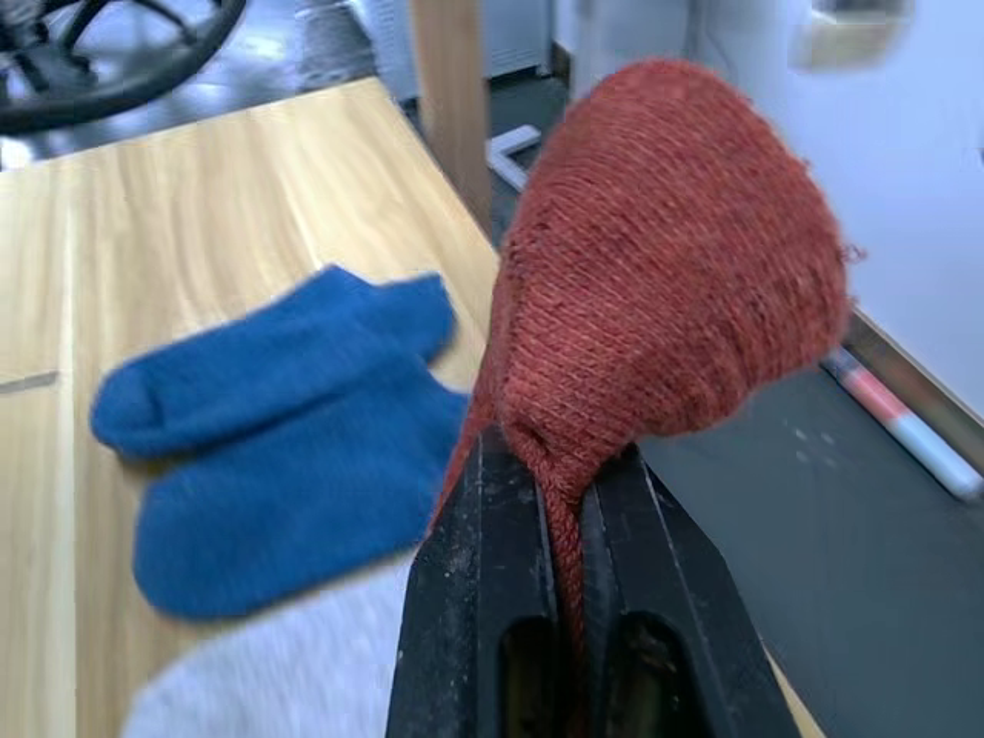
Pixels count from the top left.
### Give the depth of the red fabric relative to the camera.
Approximately 6.9 centimeters.

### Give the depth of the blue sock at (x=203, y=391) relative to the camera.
Approximately 29.2 centimeters.

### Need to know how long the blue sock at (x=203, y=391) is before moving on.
Approximately 17.9 centimeters.

